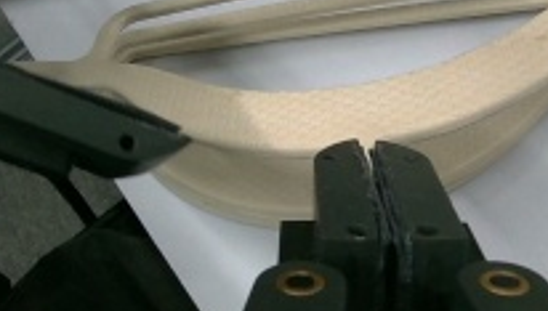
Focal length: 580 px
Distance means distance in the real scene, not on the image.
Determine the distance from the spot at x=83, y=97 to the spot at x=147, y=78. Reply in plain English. A string stretched from the spot at x=83, y=97 to the spot at x=147, y=78 would measure 1.8 inches.
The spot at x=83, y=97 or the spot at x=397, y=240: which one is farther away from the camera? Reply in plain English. Ranking the spot at x=83, y=97 and the spot at x=397, y=240 by depth, the farther comes out as the spot at x=83, y=97.
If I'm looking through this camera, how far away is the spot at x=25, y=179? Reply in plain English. The estimated depth of the spot at x=25, y=179 from the camera is 43.6 inches.
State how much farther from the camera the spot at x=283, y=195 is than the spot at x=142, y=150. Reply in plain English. From the camera, the spot at x=283, y=195 is more distant than the spot at x=142, y=150 by 1.9 inches.
